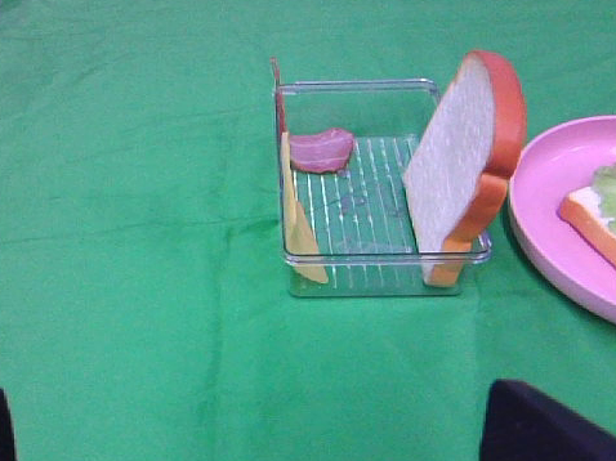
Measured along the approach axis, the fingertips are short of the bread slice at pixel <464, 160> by 0.29 meters.
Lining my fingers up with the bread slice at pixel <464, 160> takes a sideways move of 0.14 meters right.
